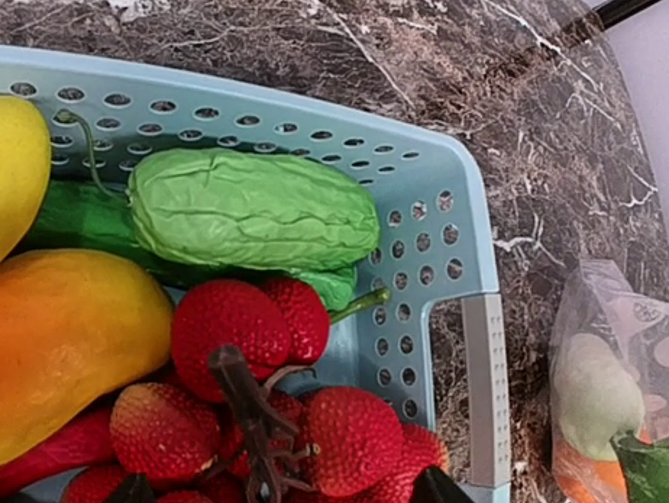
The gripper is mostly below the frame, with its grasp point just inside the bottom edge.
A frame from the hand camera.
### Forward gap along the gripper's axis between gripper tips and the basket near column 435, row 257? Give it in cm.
12.1 centimetres

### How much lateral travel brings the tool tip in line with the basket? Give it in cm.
6.6 centimetres right

